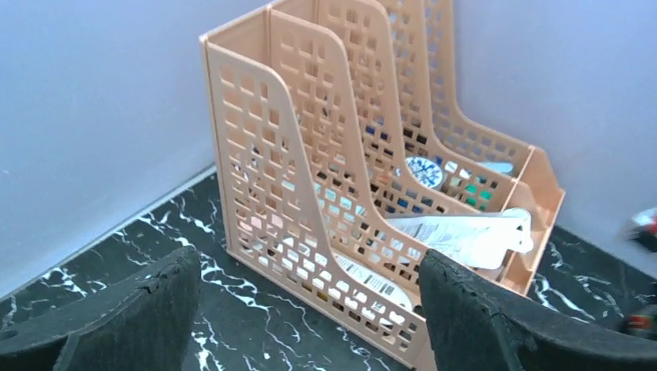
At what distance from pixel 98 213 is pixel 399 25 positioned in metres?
0.430

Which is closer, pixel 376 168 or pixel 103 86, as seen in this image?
pixel 103 86

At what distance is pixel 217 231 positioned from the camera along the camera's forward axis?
21.81 inches

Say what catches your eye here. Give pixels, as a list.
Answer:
- orange file organizer (350, 192)

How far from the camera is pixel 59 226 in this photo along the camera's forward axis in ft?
1.639

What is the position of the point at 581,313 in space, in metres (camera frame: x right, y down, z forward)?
(0.299, 0.152, 0.510)

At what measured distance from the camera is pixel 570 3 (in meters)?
0.511

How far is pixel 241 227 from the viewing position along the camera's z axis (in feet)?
1.565

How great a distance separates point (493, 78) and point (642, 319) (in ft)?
1.349

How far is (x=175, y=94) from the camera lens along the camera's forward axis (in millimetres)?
550

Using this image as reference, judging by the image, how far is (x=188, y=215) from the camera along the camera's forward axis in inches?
22.47

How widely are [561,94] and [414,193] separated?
225mm

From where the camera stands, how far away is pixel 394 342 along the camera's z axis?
449mm

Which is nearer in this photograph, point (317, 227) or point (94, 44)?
point (317, 227)

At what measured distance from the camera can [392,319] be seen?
0.432 m

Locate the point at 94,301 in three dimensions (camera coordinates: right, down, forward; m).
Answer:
(-0.051, 0.026, 0.092)

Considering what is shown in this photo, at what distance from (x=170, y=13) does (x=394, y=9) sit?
25.3 centimetres
